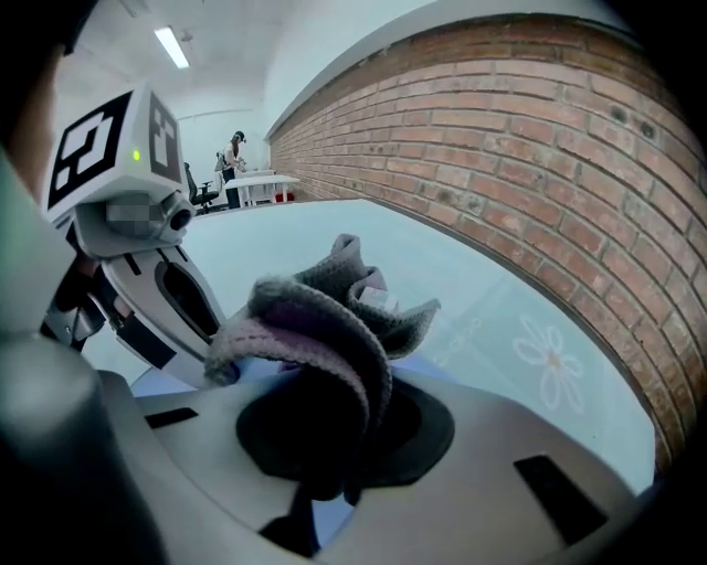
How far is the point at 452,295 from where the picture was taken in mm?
206

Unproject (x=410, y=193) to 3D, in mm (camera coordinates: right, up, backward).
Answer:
(208, 308, -547)

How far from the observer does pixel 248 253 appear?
252 millimetres

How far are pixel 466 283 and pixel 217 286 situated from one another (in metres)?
0.359

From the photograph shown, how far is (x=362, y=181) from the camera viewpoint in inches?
29.46

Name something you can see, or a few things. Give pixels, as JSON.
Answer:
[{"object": "brick wall", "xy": [496, 120]}]

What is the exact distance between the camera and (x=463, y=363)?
0.130 meters

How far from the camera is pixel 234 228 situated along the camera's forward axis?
0.330m

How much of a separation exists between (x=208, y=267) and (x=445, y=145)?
65.2 centimetres

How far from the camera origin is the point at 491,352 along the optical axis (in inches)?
5.40

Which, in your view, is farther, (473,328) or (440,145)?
(440,145)

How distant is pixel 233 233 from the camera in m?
0.312

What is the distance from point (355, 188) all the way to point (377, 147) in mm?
246

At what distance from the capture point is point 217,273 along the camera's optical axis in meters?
0.205

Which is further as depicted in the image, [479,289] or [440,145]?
[440,145]

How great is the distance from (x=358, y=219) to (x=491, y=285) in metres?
0.331

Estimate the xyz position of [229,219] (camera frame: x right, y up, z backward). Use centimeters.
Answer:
(-34.1, 16.6, -38.7)
